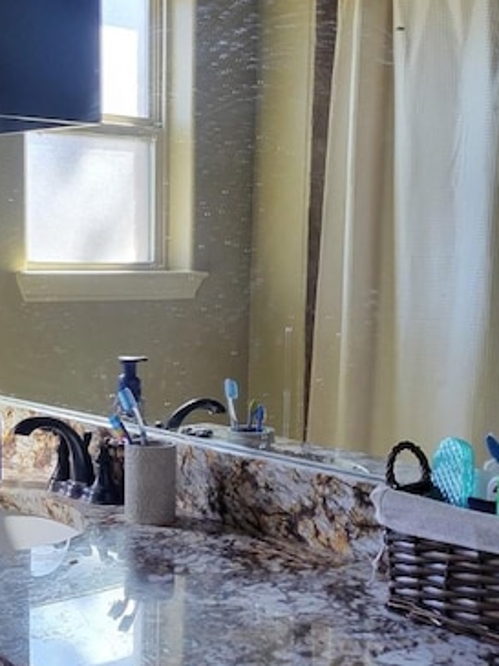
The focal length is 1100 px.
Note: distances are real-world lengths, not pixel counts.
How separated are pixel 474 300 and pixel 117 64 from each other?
762mm

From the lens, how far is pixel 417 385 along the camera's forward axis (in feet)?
4.59

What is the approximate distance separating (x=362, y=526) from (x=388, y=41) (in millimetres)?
611

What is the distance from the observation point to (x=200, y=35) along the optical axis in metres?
1.71

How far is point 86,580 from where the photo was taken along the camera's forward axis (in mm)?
1271

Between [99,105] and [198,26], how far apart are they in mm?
226

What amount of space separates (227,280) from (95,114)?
0.40 meters

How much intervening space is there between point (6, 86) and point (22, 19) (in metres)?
0.11

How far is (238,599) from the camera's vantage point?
4.00ft

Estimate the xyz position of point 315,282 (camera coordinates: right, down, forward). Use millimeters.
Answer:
(89, -66, 1540)

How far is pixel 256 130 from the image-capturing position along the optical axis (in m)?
1.63

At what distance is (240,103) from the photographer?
1.65 m

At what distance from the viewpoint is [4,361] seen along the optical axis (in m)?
2.00

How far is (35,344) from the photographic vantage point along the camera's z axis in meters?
1.96

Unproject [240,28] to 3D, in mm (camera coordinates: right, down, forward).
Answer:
(-16, -432, 1651)

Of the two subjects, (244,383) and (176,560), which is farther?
(244,383)

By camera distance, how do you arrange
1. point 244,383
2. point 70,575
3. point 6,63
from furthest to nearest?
point 6,63 → point 244,383 → point 70,575

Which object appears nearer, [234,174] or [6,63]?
[234,174]

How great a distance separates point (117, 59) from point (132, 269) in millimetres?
330

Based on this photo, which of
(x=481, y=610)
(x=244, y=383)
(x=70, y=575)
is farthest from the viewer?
(x=244, y=383)

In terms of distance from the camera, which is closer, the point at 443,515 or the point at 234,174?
the point at 443,515

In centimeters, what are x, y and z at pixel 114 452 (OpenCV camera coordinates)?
(-21, 19, 169)

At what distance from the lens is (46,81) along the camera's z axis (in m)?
1.92
